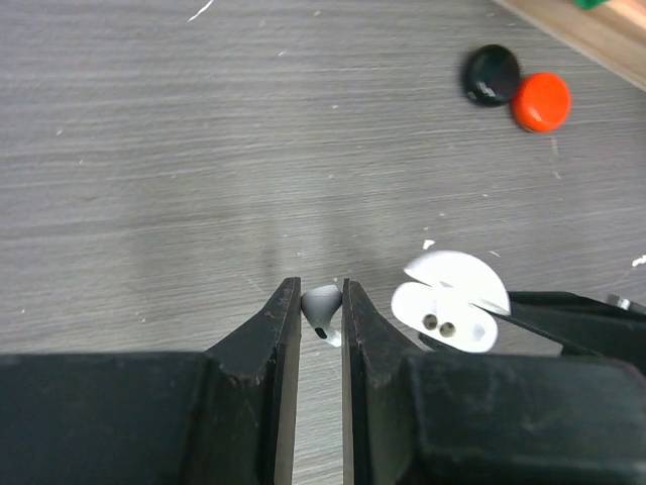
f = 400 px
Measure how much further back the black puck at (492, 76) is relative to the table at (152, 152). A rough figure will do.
4 cm behind.

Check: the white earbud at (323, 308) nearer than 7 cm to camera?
No.

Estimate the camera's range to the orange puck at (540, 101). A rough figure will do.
32 cm.

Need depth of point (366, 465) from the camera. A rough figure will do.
It's 7 cm away.

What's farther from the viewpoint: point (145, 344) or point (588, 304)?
That would be point (145, 344).

